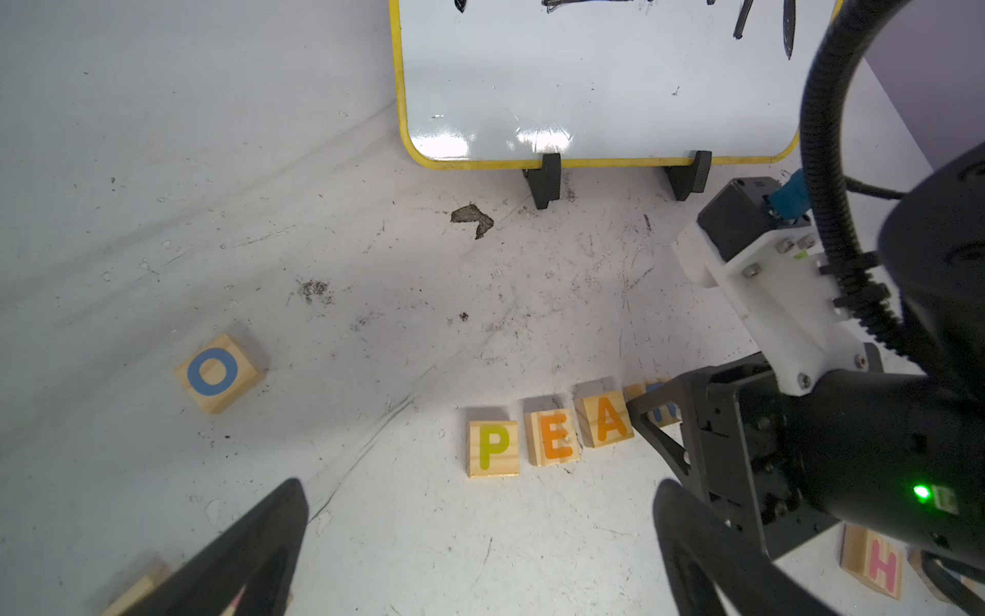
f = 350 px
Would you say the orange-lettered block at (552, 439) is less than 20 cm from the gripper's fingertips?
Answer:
Yes.
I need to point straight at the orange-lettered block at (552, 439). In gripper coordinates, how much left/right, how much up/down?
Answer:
Right: 4.2 cm, down: 8.0 cm.
